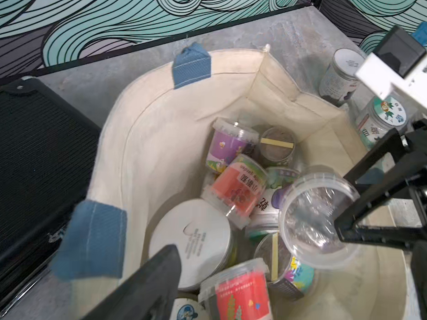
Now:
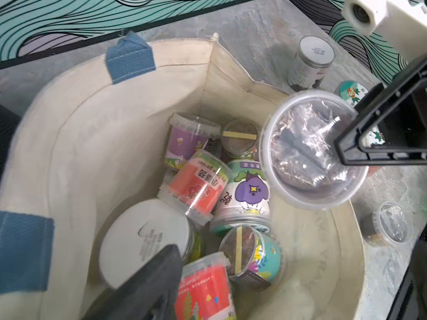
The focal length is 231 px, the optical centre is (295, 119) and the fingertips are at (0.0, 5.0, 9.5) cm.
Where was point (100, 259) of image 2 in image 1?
[149, 253]
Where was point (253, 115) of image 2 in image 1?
[292, 124]
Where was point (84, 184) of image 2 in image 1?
[143, 180]
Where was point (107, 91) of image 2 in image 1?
[169, 95]
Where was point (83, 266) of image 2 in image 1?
[138, 258]
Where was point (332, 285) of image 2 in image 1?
[370, 303]
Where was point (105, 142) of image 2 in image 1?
[160, 142]
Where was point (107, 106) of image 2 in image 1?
[166, 109]
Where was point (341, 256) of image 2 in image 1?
[380, 273]
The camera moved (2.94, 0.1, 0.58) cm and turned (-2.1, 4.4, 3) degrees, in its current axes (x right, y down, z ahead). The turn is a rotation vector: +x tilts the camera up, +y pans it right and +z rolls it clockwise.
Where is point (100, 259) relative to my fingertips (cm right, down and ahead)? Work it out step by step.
In image 1: (149, 253)
Lens distortion: small
With the camera's turn undone = (149, 253) rotated by (2.1, -4.4, -3) degrees = (134, 257)
Disparity in x = 134 - 100 = 34 px
Pixels from centre = 134 - 295 = -161 px
Depth = (focal length * move right - pixels from centre * move ahead) / disparity = (231 * 2.94 - (-161) * 0.58) / 34 = (679.14 - (-93.38)) / 34 = 772.52 / 34 = 22.7 cm
Right of the camera ~ -19.3 cm
Down from the camera ~ 12.9 cm
From the fingertips = (right, down, depth) - fingertips = (-19.3, 12.9, 22.7) - (0.0, 5.0, 9.5) = (-19.3, 7.9, 13.2) cm
If I closed now, would that point be between the fingertips? no
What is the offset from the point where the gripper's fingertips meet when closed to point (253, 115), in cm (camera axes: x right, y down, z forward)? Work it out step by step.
In image 1: (292, 124)
Lens distortion: small
With the camera's turn undone = (292, 124) rotated by (2.1, -4.4, -3) degrees = (274, 116)
Disparity in x = 274 - 253 = 21 px
Pixels from centre = 274 - 295 = -21 px
Depth = (focal length * move right - pixels from centre * move ahead) / disparity = (231 * 2.94 - (-21) * 0.58) / 21 = (679.14 - (-12.18)) / 21 = 691.32 / 21 = 32.9 cm
Right of the camera = (x - centre x) * depth / focal length = (253 - 295) * 32.9 / 231 = -6.0 cm
Down from the camera = (y - centre y) * depth / focal length = (115 - 119) * 32.9 / 231 = -0.6 cm
From the fingertips = (right, down, depth) - fingertips = (-6.0, -0.6, 32.9) - (0.0, 5.0, 9.5) = (-6.0, -5.6, 23.4) cm
If I closed now, would that point be between the fingertips? no
